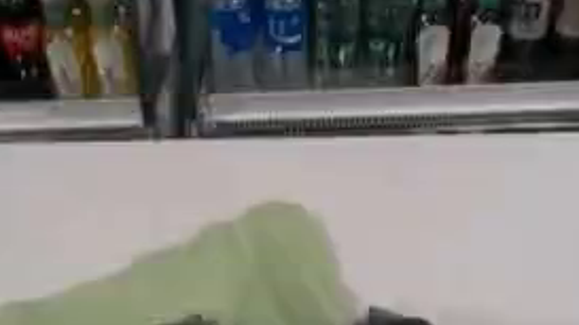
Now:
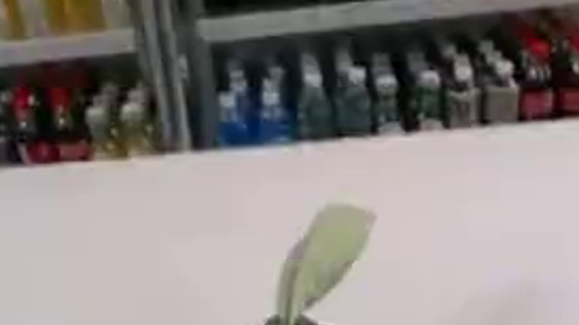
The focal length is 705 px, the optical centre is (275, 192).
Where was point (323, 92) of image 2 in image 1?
out of view
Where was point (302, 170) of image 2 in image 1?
[419, 208]
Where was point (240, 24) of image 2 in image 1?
out of view
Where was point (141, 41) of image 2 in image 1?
out of view
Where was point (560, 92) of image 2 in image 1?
out of view
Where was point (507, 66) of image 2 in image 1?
out of view
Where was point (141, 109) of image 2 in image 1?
out of view
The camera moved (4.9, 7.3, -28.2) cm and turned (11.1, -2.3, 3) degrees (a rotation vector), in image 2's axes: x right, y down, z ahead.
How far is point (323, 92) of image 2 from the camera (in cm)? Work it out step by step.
Same point in image 1: out of view, so can't triangulate
Estimated depth ≈ 135.0 cm
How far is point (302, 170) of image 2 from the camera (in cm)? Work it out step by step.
Same point in image 1: (419, 208)
Lens distortion: small
Corrected for the turn = (419, 208) rotated by (-11.1, 2.3, -3) degrees = (457, 339)
Parallax in y = 339 - 170 = 169 px
Pixels from centre = 339 - 192 = 147 px
Depth = (focal length · move down - pixels from centre · move ahead) / parallax = (705 · 7.3 - 147 · (-28.2)) / 169 = (5146.5 - (-4145.4)) / 169 = 9291.9 / 169 = 55.0 cm
